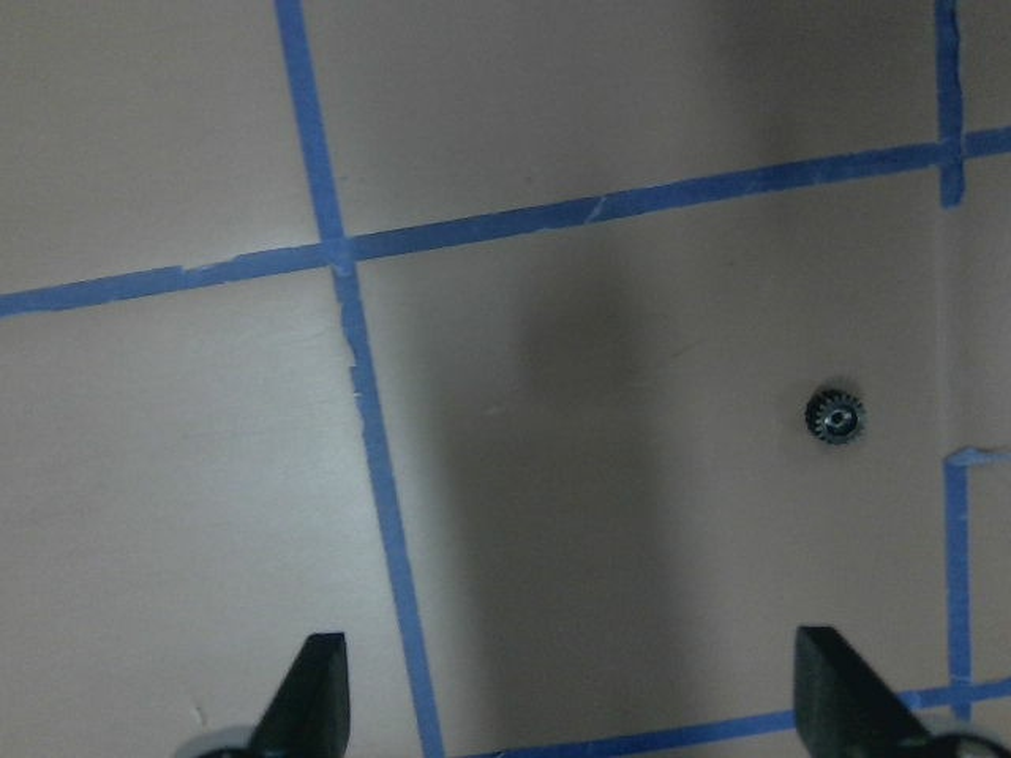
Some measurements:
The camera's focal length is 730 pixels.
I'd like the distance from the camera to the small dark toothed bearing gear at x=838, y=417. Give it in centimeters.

30.1 centimeters.

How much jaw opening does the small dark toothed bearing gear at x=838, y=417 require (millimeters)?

24 millimeters.

